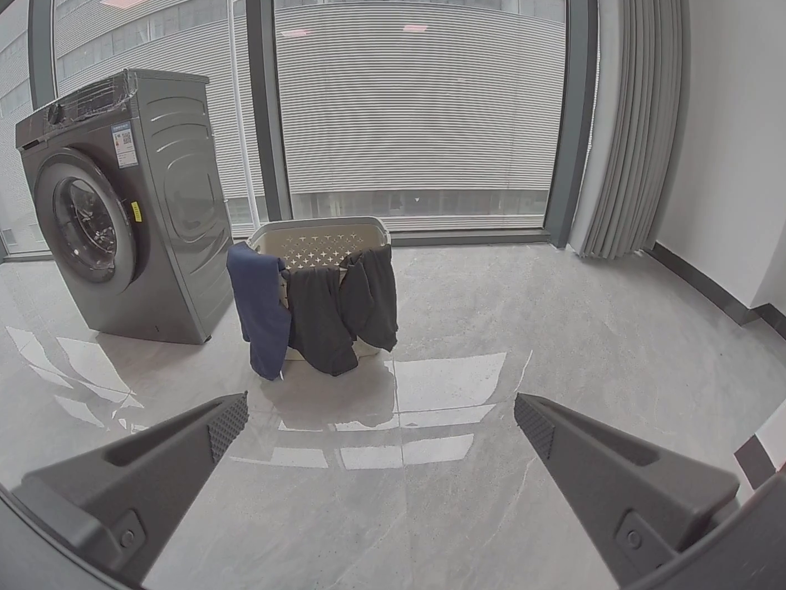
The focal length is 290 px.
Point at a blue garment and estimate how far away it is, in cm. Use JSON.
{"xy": [256, 274], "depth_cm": 62.1}
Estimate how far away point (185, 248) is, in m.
0.766
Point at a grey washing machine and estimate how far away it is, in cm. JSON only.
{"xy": [118, 158], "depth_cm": 55.6}
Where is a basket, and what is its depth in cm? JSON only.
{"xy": [300, 241], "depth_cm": 88.6}
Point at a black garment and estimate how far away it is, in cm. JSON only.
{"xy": [367, 292], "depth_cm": 63.6}
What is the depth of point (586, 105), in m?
1.079
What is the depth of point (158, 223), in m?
0.645
